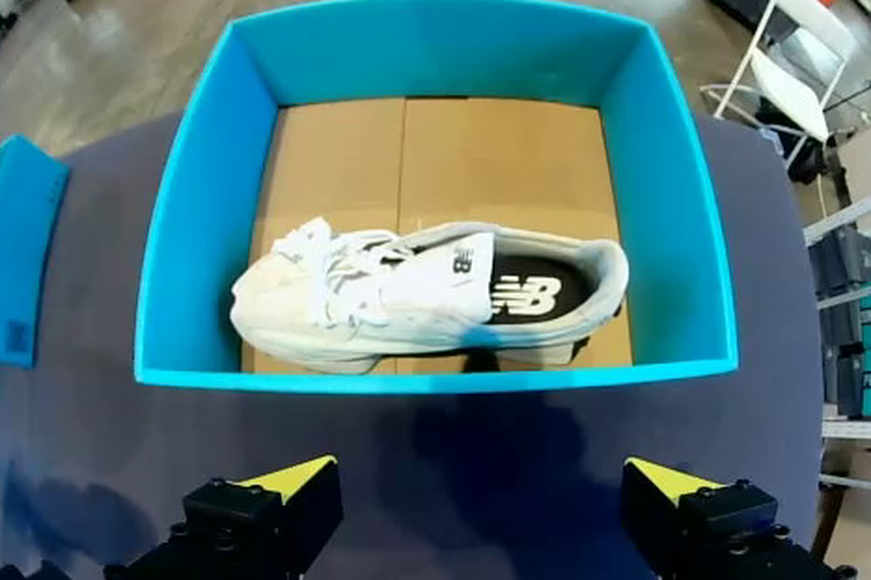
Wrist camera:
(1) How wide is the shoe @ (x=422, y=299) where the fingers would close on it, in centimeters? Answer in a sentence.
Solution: Measured across, the shoe @ (x=422, y=299) comes to 7.8 cm.
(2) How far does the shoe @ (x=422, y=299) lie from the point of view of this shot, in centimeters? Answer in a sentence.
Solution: The shoe @ (x=422, y=299) lies at roughly 21.7 cm from the camera.
